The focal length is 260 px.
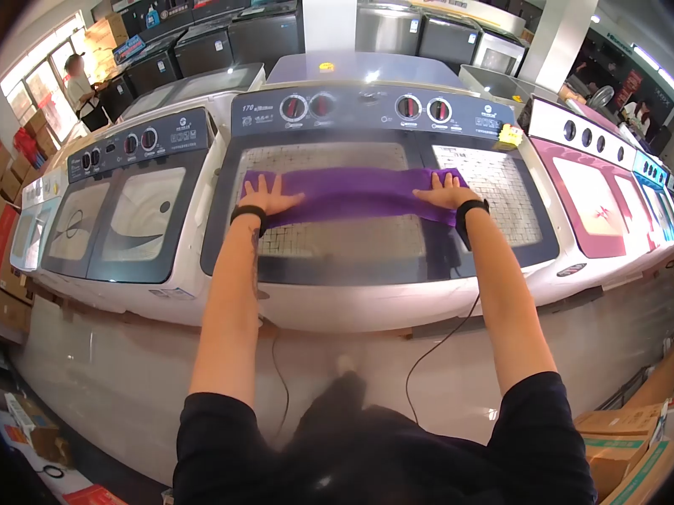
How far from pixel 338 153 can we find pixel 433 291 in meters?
0.51

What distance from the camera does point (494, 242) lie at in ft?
1.03

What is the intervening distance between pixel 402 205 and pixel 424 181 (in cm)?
8.8

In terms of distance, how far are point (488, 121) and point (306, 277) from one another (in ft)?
2.27

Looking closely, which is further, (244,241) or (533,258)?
(533,258)

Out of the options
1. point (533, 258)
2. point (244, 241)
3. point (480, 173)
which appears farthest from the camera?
point (480, 173)

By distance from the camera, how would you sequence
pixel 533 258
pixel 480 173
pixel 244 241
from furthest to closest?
pixel 480 173, pixel 533 258, pixel 244 241

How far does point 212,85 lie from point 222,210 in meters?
0.79

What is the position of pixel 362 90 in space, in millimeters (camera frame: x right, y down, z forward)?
(65, -439, 599)

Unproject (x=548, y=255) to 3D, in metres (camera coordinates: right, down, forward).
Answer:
(0.546, 0.010, 0.504)

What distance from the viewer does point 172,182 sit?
61.2 cm

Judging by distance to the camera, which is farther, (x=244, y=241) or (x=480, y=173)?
(x=480, y=173)

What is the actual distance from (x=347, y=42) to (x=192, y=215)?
1894 mm

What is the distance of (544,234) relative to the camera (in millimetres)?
516

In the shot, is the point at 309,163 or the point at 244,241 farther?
the point at 309,163

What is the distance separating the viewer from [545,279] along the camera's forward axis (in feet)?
1.93

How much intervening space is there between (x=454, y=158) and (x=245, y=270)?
0.58 meters

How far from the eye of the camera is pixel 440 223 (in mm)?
524

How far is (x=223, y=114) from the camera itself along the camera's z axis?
78.2 cm

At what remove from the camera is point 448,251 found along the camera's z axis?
51.5 centimetres

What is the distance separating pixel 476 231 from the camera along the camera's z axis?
35.8 cm

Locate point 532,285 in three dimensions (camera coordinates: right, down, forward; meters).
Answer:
(0.588, 0.104, 0.613)

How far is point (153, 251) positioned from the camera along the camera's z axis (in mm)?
514
